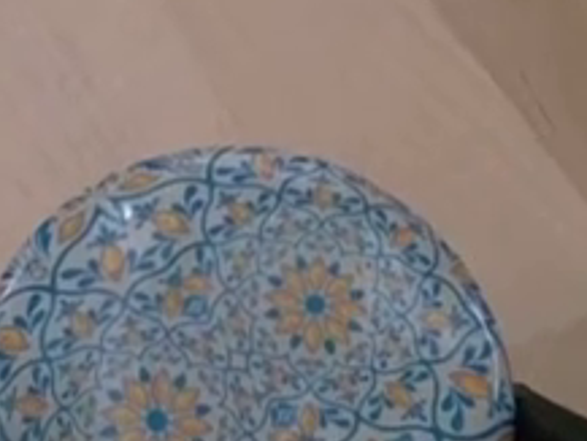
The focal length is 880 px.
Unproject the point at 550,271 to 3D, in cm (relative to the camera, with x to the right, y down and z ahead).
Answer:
(4.2, 0.9, 15.3)

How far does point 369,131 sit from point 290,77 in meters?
0.017

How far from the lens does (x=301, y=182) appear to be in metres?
0.112

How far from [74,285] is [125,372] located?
0.041 feet

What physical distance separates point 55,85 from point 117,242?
0.201 feet

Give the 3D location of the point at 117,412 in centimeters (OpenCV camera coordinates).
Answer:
(-2.0, 2.1, 9.6)

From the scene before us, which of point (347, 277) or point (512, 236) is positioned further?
point (512, 236)

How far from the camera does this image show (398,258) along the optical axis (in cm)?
10.9

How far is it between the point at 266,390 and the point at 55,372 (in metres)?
0.024

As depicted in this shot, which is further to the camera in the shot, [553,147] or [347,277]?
[553,147]

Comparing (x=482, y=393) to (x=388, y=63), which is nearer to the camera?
(x=482, y=393)

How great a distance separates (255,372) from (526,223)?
73 millimetres

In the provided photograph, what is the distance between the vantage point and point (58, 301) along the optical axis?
0.101 metres

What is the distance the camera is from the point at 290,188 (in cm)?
11.1

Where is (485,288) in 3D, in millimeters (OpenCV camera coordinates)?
(31, 11, 150)

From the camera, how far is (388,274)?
0.354 feet

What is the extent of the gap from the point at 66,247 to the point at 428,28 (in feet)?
0.309

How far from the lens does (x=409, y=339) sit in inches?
4.12

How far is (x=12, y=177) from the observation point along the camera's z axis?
14.6 cm

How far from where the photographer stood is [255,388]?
0.326 ft

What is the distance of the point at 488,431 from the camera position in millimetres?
102
